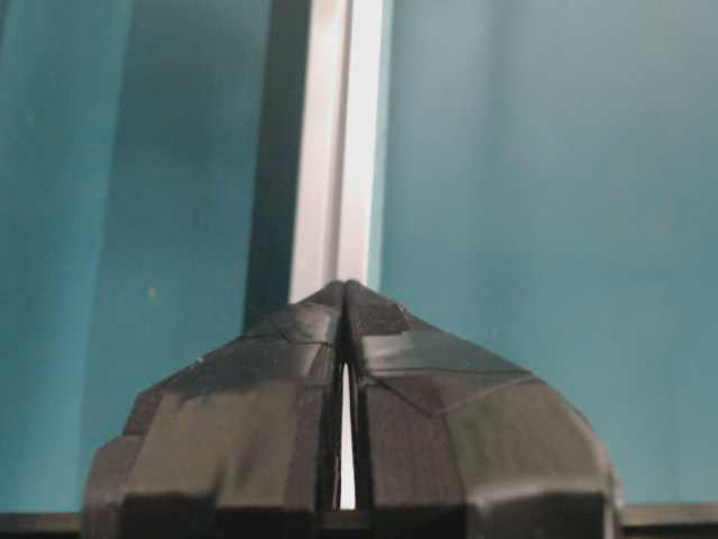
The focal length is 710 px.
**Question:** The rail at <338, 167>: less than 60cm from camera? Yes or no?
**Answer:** Yes

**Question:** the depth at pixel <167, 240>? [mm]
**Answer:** 338mm

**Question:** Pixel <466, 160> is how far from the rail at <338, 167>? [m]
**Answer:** 0.072m

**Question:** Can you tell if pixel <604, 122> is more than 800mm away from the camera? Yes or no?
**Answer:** No

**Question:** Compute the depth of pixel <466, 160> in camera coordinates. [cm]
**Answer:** 35.4cm

